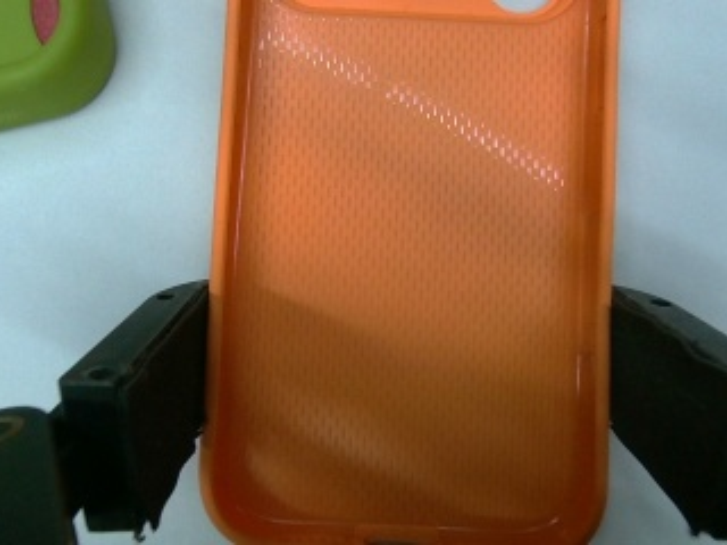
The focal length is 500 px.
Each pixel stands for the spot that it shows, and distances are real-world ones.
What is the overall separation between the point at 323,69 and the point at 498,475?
7.6cm

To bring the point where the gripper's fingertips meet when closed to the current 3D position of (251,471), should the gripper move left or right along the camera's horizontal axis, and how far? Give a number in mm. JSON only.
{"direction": "left", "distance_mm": 26}

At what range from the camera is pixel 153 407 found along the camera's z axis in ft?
0.208

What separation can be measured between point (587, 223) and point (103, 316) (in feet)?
0.308

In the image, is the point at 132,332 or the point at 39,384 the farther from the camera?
the point at 39,384

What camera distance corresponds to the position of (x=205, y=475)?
7.9cm

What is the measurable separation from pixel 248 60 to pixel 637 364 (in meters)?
0.082

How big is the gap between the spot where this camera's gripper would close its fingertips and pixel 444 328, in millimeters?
29

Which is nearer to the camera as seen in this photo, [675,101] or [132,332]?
[132,332]

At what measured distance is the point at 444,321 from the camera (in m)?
0.085

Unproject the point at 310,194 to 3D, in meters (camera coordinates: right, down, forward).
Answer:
(-0.009, -0.014, 0.086)

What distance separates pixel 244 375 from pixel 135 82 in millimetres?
66

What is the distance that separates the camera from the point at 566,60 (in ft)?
0.290

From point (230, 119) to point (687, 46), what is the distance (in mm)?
93

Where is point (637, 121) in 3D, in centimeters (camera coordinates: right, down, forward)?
(5.5, -3.1, 10.1)

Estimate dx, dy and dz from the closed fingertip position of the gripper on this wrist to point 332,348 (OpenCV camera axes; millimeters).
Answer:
(-12, 6, -28)

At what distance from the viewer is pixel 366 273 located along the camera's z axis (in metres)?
0.085

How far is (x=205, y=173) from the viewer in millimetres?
99

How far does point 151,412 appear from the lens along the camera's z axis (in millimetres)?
63

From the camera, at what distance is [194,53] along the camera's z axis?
0.102 m

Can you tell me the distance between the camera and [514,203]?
0.086 metres

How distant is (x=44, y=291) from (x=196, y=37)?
0.061m

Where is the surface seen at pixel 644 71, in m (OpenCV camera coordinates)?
(0.057, -0.041, 0.101)

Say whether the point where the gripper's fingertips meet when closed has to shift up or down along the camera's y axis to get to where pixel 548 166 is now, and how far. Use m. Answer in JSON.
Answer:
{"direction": "up", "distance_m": 0.025}
